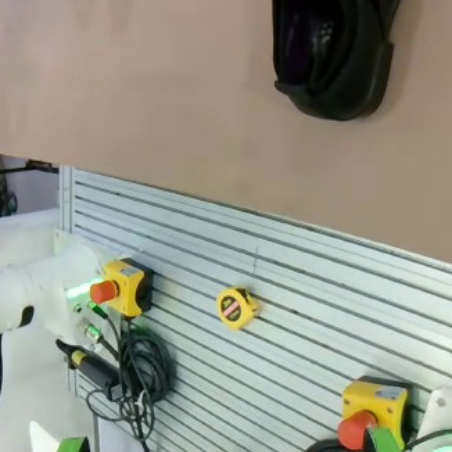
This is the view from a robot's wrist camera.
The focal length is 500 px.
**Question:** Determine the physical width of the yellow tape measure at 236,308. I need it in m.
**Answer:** roughly 0.061 m

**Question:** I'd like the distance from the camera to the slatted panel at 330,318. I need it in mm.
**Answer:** roughly 655 mm

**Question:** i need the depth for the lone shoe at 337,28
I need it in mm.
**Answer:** roughly 334 mm

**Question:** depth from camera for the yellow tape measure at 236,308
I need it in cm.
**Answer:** roughly 73.7 cm

